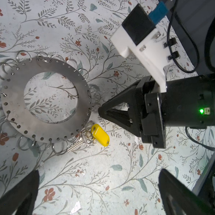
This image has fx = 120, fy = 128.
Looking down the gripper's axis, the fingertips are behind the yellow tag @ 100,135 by 10.6 cm.
